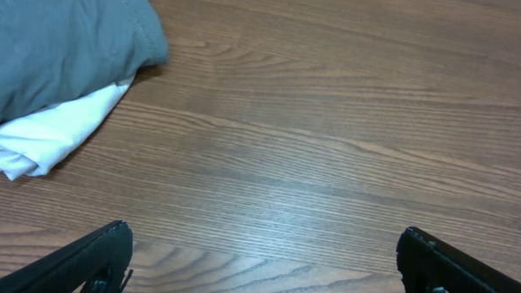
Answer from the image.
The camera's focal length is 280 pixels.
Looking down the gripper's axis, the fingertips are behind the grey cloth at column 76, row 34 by 23.6 centimetres.
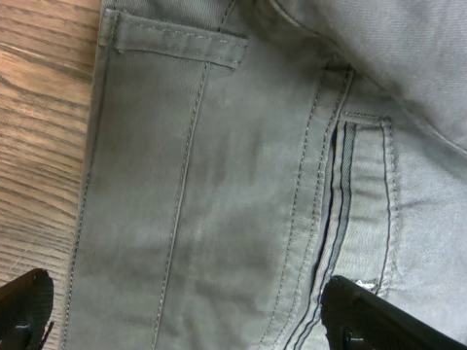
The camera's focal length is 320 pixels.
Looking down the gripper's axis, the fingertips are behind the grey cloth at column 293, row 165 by 6.0 centimetres.
